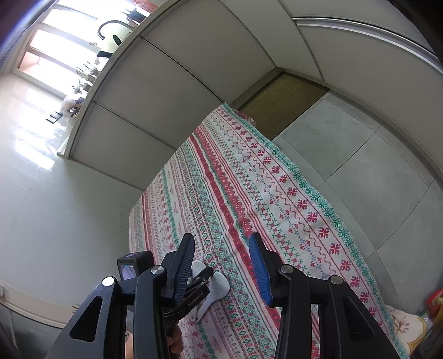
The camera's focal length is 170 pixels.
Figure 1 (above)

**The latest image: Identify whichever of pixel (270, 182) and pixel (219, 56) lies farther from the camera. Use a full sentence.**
Of the two, pixel (270, 182) and pixel (219, 56), the farther is pixel (219, 56).

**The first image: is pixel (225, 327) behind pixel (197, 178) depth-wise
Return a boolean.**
False

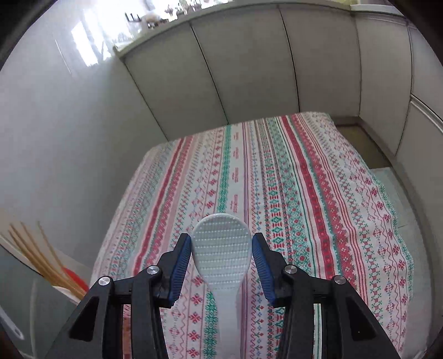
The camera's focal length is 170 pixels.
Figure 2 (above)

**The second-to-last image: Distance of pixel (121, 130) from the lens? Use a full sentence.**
The scene depth at pixel (121, 130) is 787 millimetres.

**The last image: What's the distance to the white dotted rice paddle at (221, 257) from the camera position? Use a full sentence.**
The white dotted rice paddle at (221, 257) lies at roughly 116 millimetres from the camera.

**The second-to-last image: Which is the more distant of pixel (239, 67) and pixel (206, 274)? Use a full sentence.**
Of pixel (239, 67) and pixel (206, 274), the more distant from the viewpoint is pixel (239, 67).

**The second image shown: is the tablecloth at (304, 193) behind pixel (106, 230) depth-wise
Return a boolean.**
False

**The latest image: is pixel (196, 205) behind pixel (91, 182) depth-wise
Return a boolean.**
False

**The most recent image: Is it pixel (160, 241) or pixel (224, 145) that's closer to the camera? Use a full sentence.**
Looking at pixel (160, 241) and pixel (224, 145), what sits nearer the lens is pixel (160, 241).

